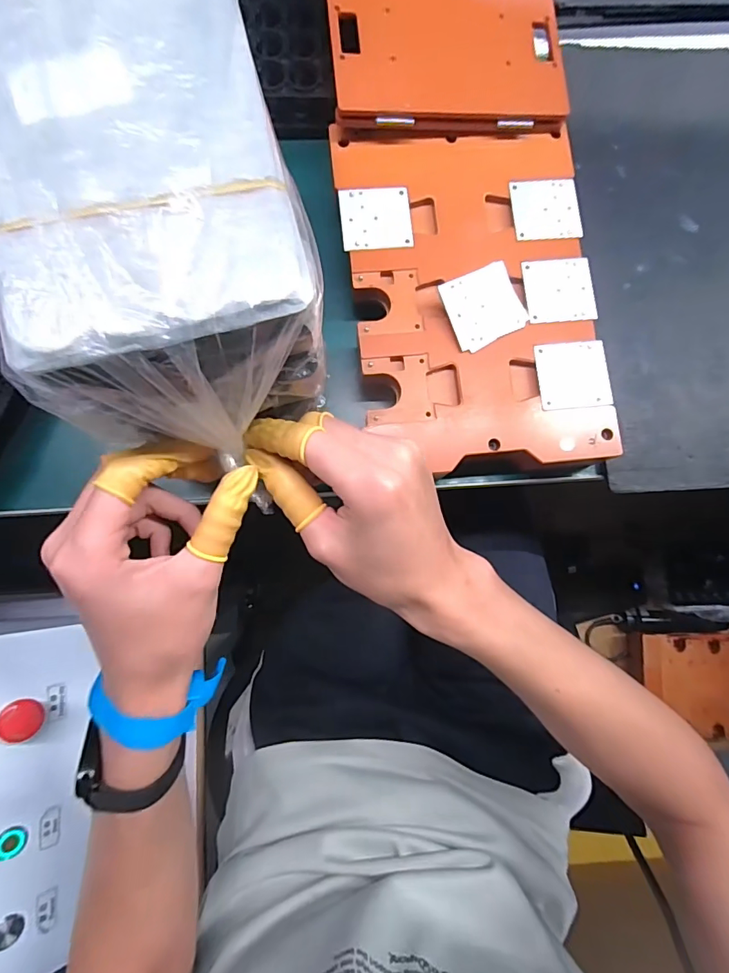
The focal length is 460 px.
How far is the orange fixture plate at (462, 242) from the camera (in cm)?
31.2
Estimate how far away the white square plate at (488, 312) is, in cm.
30.4
